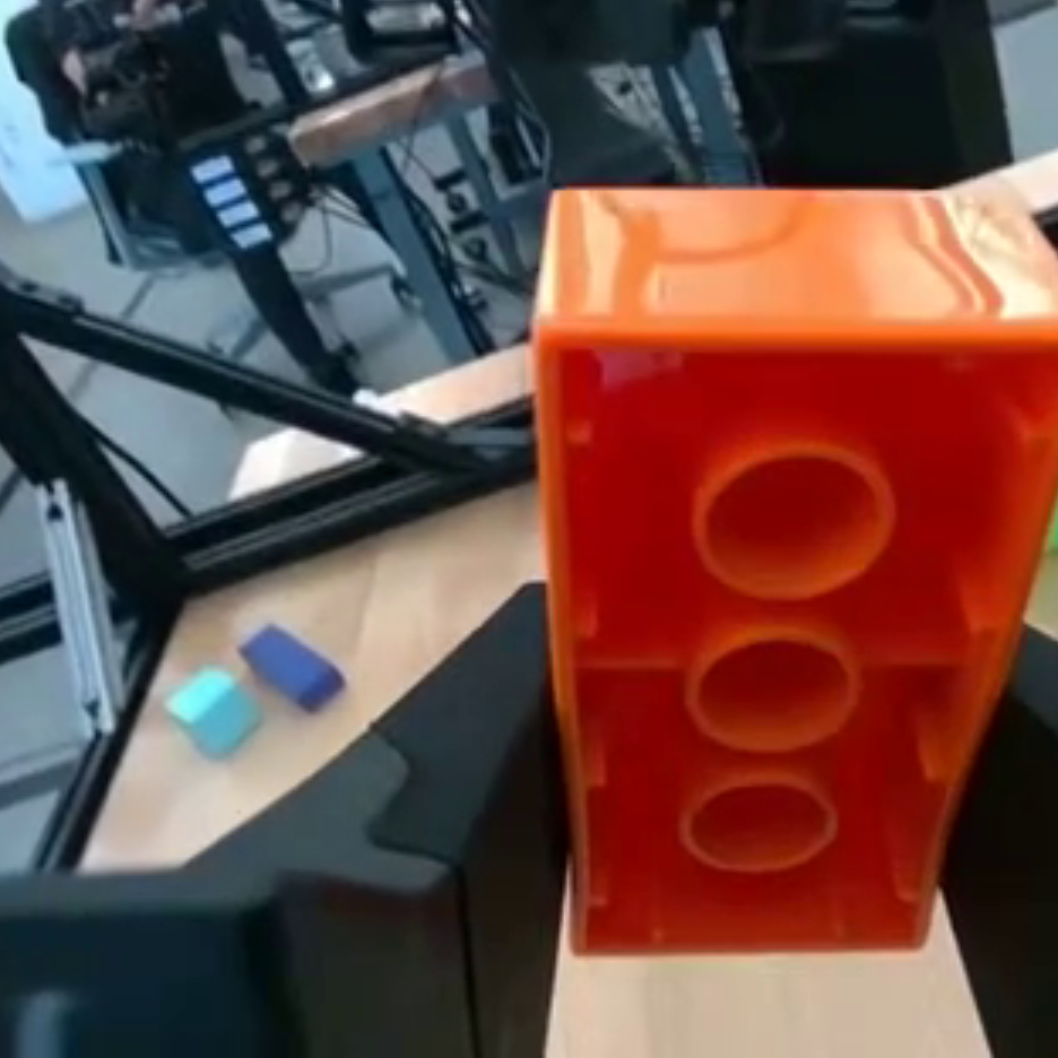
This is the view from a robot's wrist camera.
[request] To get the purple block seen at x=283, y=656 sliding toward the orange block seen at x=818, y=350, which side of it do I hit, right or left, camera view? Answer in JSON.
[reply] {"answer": "left"}
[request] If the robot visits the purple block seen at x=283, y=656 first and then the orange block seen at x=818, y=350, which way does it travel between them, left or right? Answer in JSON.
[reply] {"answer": "right"}
